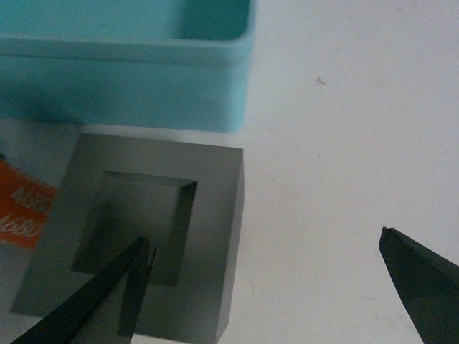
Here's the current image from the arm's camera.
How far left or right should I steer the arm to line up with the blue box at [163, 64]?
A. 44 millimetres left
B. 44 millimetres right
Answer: A.
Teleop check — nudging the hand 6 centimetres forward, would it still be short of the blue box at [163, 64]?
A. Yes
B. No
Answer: A.
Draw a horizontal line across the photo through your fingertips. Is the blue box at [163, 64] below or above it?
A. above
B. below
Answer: A.
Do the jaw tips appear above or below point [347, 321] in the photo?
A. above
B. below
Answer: A.
